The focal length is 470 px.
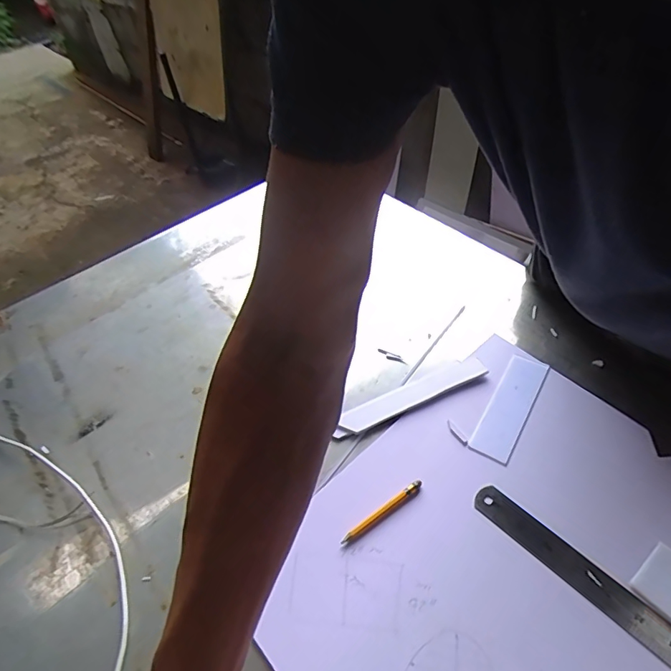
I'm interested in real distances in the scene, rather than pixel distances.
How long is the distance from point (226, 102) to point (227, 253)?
167.1 centimetres

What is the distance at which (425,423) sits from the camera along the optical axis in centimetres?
49.5

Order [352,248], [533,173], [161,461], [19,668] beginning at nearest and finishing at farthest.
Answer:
1. [352,248]
2. [533,173]
3. [19,668]
4. [161,461]

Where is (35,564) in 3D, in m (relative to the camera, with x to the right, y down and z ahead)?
(-0.279, 0.213, 0.436)

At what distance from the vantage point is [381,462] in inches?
18.49

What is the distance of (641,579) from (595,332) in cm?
27.0

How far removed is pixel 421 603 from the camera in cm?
38.6

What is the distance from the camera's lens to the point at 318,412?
28.4cm

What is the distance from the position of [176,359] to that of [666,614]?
1.787 ft

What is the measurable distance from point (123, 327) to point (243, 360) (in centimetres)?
44.3

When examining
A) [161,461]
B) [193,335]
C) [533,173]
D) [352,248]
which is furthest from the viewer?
[193,335]

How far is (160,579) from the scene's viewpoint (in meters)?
0.42

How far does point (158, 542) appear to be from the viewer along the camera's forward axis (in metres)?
0.44

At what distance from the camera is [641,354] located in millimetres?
523

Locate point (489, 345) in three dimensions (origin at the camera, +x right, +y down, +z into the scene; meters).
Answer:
(0.182, 0.012, 0.554)

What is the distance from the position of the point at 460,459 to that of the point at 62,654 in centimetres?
38.7

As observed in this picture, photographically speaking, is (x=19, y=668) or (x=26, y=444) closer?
(x=19, y=668)

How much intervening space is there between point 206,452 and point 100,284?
1.725 ft

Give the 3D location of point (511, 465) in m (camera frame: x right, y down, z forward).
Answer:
(0.172, 0.127, 0.457)

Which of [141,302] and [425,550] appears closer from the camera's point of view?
[425,550]

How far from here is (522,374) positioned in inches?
20.57

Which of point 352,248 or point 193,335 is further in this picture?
point 193,335

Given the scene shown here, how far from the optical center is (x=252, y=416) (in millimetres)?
266
